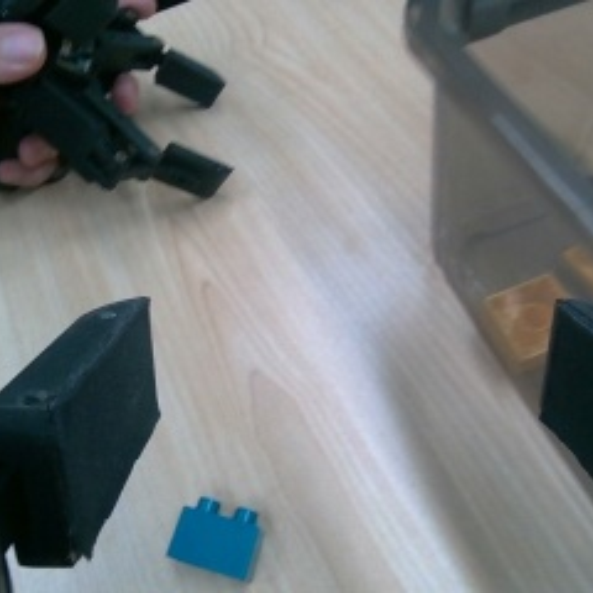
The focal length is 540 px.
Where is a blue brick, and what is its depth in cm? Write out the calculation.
Pixel: (213, 544)
Endpoints: (178, 524), (259, 548)
Apparent span = √((259 - 178)² + (548 - 524)²) = 84 px
Physical span ≈ 3.2 cm
Distance = focal length · physical span / apparent span = 540 · 3.2 / 84 = 20.6 cm
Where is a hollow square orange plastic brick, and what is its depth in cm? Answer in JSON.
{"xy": [520, 307], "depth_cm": 20.0}
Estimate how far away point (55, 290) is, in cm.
29.0
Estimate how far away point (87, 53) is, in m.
0.265
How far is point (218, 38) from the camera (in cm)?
39.9
